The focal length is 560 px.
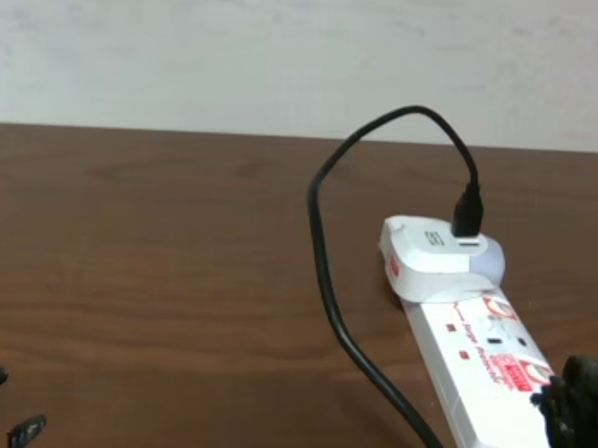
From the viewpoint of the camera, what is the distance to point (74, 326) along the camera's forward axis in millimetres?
344

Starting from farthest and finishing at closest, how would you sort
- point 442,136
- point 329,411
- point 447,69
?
point 442,136 > point 447,69 > point 329,411

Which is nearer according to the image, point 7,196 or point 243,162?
point 7,196

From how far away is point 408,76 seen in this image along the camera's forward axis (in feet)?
2.00

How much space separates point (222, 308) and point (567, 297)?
0.26 metres

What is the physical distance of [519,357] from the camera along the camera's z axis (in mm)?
327

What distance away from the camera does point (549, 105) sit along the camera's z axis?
64.4 centimetres

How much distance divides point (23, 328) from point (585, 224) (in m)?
0.48

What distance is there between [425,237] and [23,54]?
0.45 m

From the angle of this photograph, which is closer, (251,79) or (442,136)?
(251,79)

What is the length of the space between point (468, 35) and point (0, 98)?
1.650 feet

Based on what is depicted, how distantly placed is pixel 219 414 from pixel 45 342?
0.12 meters

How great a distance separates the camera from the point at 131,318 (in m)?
0.36

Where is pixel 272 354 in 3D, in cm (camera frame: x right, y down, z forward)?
(-1.7, 8.0, 34.3)

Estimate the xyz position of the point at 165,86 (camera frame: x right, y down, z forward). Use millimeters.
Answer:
(-144, -148, 590)

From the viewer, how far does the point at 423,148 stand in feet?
2.09

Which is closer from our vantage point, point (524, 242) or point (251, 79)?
point (524, 242)

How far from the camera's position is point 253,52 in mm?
580

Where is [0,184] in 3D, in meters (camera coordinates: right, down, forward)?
(-0.268, -0.035, 0.482)

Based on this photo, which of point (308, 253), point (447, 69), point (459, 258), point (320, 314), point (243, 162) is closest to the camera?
point (459, 258)

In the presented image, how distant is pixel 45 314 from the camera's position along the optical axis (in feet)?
1.15

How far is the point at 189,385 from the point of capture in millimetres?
315

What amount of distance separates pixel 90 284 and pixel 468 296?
0.829ft
